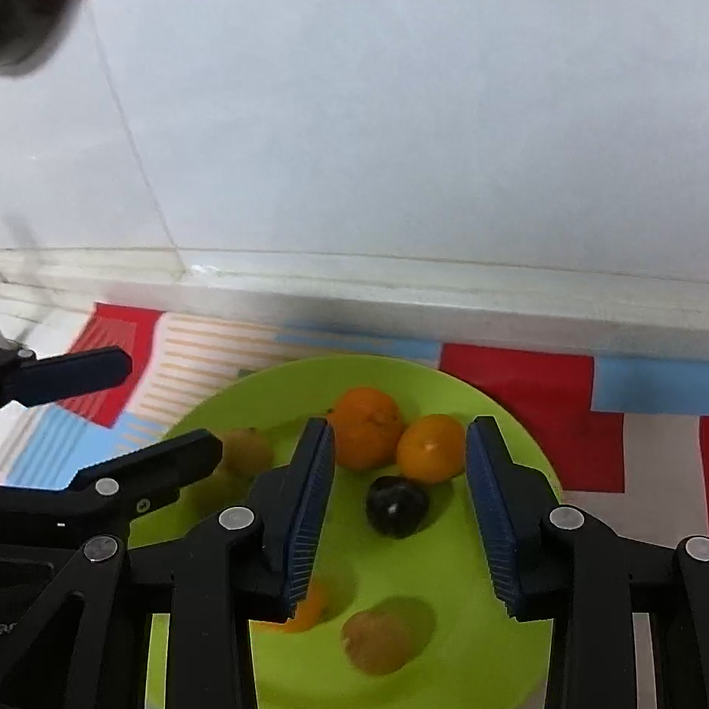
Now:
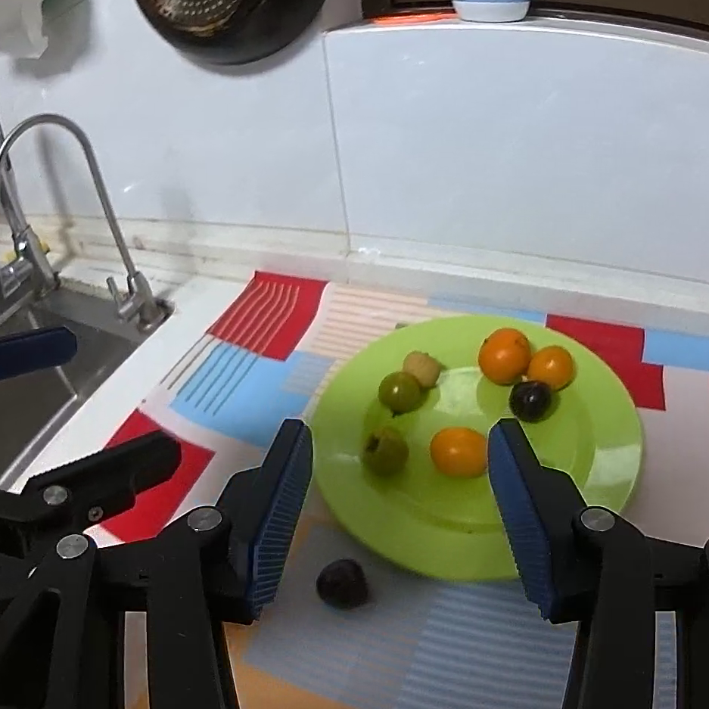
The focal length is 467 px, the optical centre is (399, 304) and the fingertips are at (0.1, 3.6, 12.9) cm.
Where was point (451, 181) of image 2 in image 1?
[272, 164]
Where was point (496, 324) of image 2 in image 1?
[356, 376]
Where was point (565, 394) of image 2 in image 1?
[458, 486]
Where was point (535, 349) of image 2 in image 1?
[409, 419]
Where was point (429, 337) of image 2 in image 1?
[267, 396]
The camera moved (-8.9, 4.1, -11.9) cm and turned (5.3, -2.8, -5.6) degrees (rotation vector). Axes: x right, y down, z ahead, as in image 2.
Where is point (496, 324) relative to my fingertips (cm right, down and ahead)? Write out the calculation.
Same point in image 1: (356, 376)
Lens distortion: small
With the camera's turn undone = (356, 376) rotated by (-5.3, 2.8, 5.6) degrees = (369, 417)
Parallax in x = 369 - 496 = -127 px
Pixels from centre = 369 - 399 = -30 px
Depth = (focal length * move right - pixels from centre * move ahead) / parallax = (467 * (-8.9) - (-30) * (-11.9)) / (-127) = (-4156.3 - 357) / (-127) = -4513.3 / (-127) = 35.5 cm
Right of the camera = (x - centre x) * depth / focal length = (496 - 399) * 35.5 / 467 = 7.4 cm
Down from the camera = (y - centre y) * depth / focal length = (324 - 304) * 35.5 / 467 = 1.5 cm
From the fingertips = (right, down, depth) - fingertips = (7.4, 1.5, 35.5) - (0.1, 3.6, 12.9) = (7.3, -2.1, 22.6) cm
Between the fingers? no
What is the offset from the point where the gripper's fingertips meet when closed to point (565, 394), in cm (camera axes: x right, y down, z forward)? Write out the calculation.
Same point in image 1: (458, 486)
Lens distortion: small
With the camera's turn undone = (458, 486) rotated by (-5.3, 2.8, 5.6) degrees = (463, 546)
Parallax in y = 546 - 394 = 152 px
Pixels from centre = 546 - 304 = 242 px
Depth = (focal length * move down - pixels from centre * move ahead) / parallax = (467 * 4.1 - 242 * (-11.9)) / 152 = (1914.7 - (-2879.8)) / 152 = 4794.5 / 152 = 31.5 cm
Right of the camera ~ 11.9 cm
Down from the camera ~ 6.4 cm
From the fingertips = (right, down, depth) - fingertips = (11.9, 6.4, 31.5) - (0.1, 3.6, 12.9) = (11.8, 2.8, 18.6) cm
Between the fingers? no
